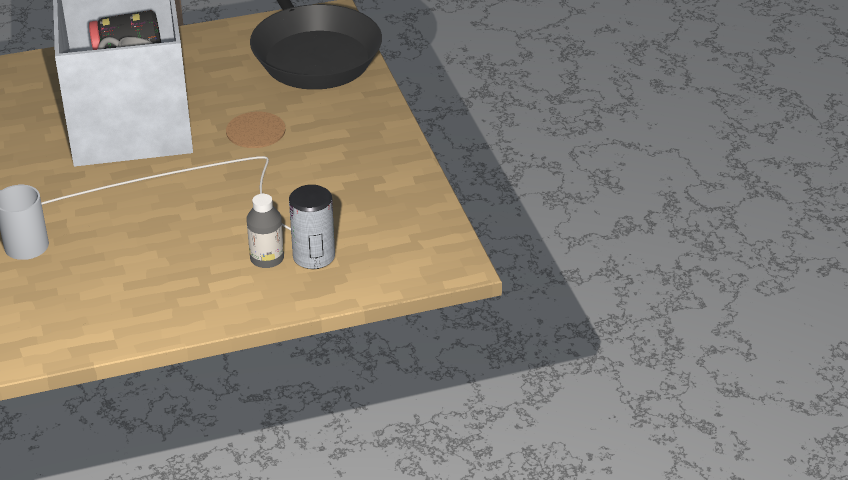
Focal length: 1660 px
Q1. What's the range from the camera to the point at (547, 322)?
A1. 3.88 m

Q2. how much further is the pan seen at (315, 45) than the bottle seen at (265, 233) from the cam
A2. 0.53 m

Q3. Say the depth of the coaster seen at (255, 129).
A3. 2.87 m

